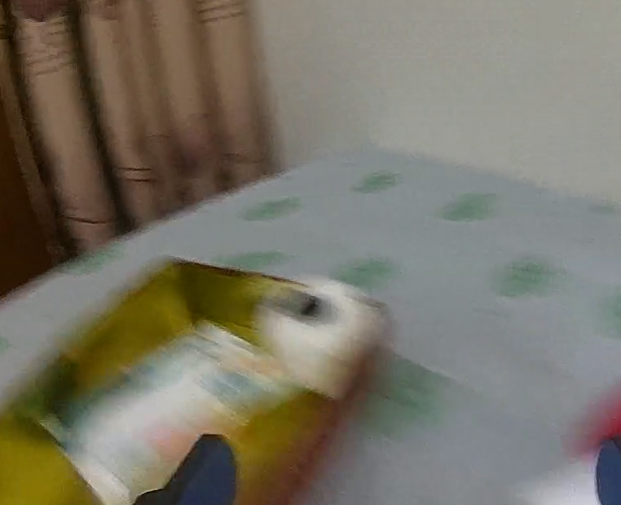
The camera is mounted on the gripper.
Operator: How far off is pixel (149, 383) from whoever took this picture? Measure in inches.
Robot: 10.7 in from the camera.
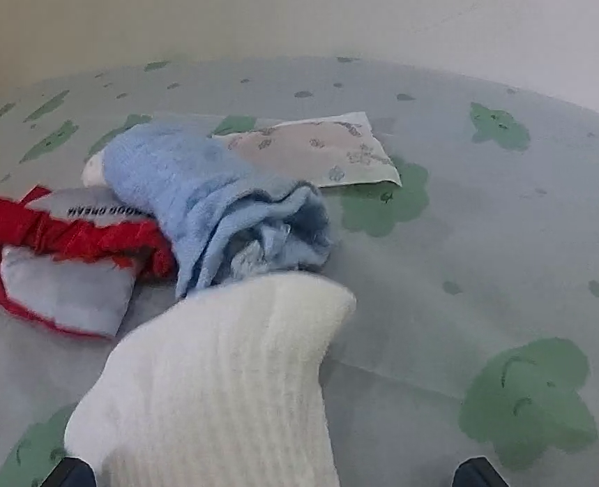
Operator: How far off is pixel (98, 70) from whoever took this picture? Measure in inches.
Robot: 19.1 in from the camera.
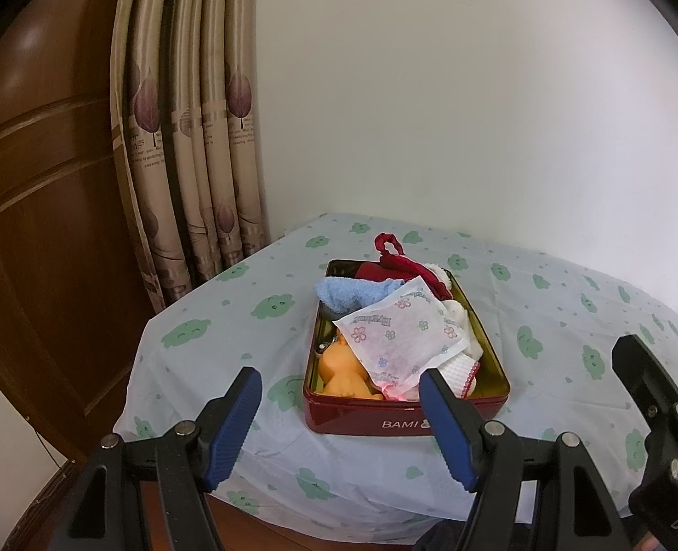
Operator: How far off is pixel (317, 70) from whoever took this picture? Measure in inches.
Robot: 24.4 in from the camera.
